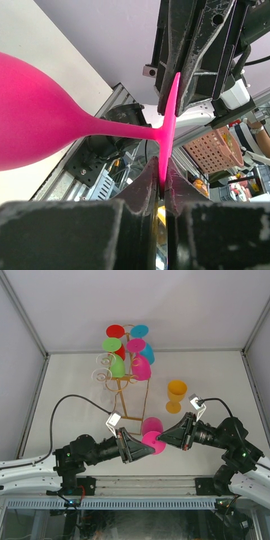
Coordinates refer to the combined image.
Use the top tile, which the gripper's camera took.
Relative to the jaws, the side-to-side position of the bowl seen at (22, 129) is 7.4 cm left.
